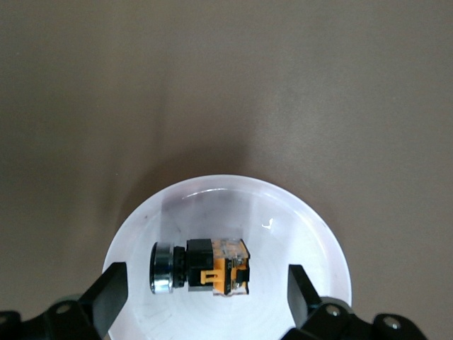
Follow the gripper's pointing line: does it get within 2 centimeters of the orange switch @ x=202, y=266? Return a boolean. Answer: true
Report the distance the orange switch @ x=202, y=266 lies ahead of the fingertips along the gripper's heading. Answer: The orange switch @ x=202, y=266 is 17 millimeters ahead.
